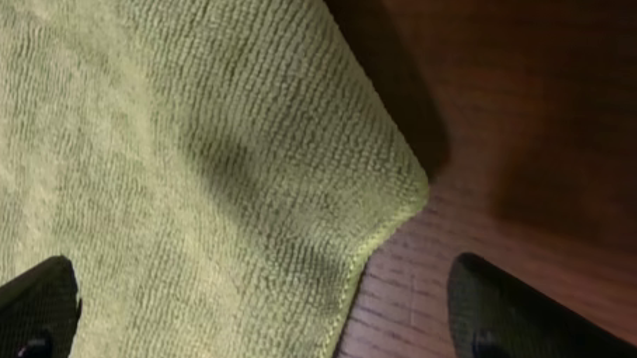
fingertip-to-green cloth at pixel (96, 98) lateral offset	left 5.3 centimetres
Wrist-cam up/down from the gripper axis toward the green cloth at pixel (96, 98)	up
forward gap from fingertips along the gripper's pointing direction to the green cloth at pixel (96, 98)	6.8 centimetres
